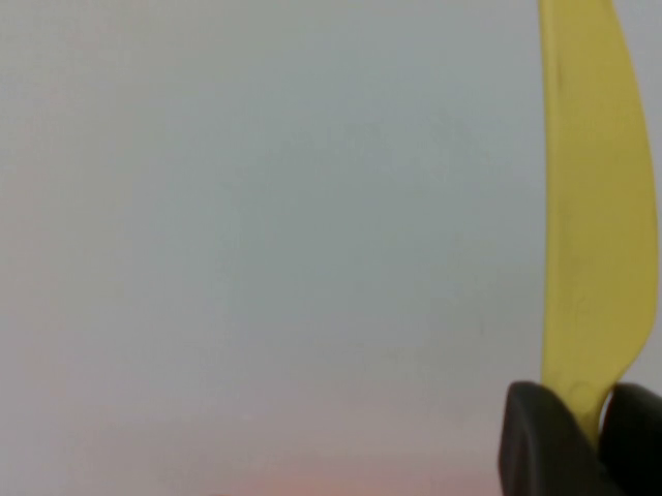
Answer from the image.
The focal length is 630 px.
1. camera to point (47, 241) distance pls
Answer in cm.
36.2cm
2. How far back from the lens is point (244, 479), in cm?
36.9cm
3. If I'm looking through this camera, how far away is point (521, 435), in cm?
9.9cm
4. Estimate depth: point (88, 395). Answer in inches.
15.4in
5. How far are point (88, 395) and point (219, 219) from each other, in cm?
16.1cm
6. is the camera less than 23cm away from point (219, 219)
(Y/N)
N
